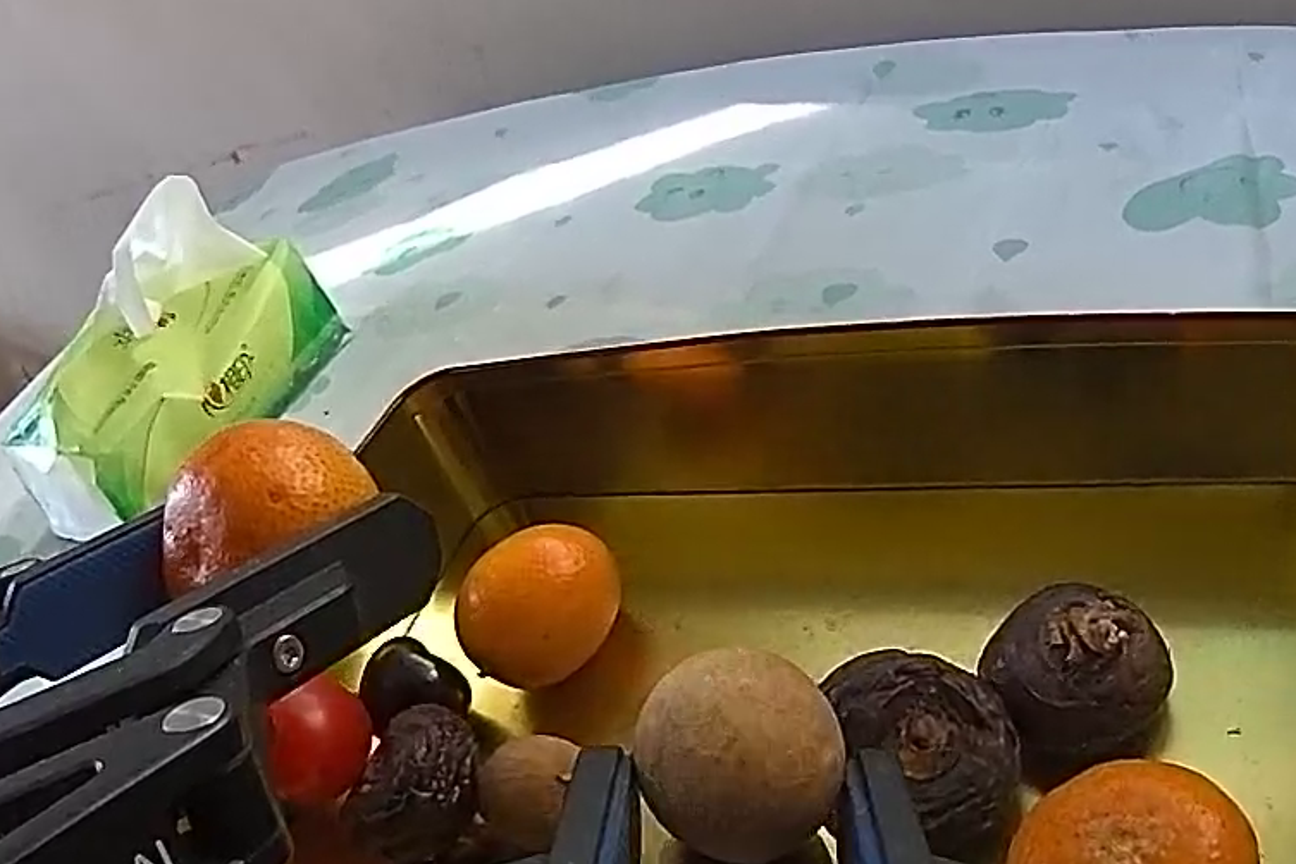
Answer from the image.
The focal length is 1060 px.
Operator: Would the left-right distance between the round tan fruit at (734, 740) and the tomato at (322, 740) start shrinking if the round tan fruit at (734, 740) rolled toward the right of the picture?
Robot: no
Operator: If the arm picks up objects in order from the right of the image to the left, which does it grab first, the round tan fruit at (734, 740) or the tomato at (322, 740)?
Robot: the round tan fruit
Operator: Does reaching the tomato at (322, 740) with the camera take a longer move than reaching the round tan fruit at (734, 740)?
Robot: yes
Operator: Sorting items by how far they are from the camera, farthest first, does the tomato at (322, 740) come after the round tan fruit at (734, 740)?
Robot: no
